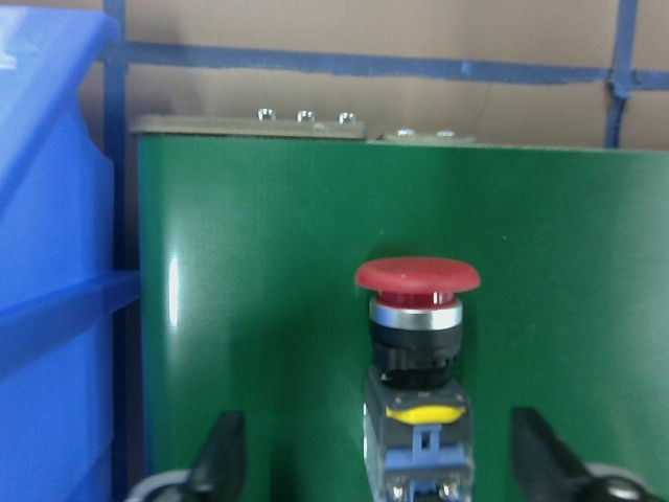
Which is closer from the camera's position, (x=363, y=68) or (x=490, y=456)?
(x=490, y=456)

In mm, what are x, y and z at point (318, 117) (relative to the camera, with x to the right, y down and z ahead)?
(-9, -66, 235)

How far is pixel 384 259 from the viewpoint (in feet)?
0.56

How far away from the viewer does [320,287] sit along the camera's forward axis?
0.17 meters

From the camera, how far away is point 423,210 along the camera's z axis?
169mm

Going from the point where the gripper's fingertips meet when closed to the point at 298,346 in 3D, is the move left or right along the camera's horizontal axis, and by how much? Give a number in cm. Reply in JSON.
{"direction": "left", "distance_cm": 2.6}

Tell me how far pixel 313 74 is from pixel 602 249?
148 millimetres

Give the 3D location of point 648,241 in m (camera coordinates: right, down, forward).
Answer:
(0.114, -0.004, 0.177)

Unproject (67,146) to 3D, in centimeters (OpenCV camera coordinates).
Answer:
(-9.6, -3.8, 17.3)

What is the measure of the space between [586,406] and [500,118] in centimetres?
13.8

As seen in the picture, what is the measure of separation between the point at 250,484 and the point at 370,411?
52 millimetres

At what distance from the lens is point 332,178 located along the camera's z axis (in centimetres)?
16.6

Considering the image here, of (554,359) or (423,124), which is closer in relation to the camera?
(554,359)

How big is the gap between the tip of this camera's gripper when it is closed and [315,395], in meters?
0.03

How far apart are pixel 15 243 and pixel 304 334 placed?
93mm

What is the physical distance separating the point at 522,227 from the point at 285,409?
0.11m

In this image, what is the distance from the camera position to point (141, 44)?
22.6 centimetres

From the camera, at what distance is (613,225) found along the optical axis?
0.573 feet

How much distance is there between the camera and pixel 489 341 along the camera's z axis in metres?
0.17

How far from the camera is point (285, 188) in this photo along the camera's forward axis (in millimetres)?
165

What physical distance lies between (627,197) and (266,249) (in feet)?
0.43

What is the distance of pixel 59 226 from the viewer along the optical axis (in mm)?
169

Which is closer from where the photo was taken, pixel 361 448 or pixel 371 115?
pixel 361 448

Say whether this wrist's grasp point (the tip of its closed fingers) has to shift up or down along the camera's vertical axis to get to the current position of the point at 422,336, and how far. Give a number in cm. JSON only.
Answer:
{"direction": "up", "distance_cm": 3.1}

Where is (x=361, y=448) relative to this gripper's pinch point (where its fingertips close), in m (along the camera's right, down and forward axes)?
(-0.004, 0.013, 0.015)
